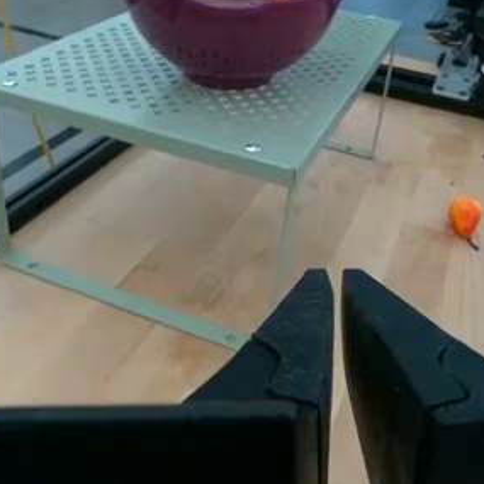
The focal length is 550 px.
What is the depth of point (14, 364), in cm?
35.6
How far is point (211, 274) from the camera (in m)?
0.444
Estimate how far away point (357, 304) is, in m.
0.089
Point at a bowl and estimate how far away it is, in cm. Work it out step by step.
Pixel: (233, 41)
Opposite edges: (134, 21), (327, 23)
Span in pixels = sqrt((327 - 134)**2 + (23 - 21)**2) = 193 px
True span ~ 11.8 cm
Distance = focal length * true span / span in pixels = 550 * 11.8 / 193 = 33.6 cm
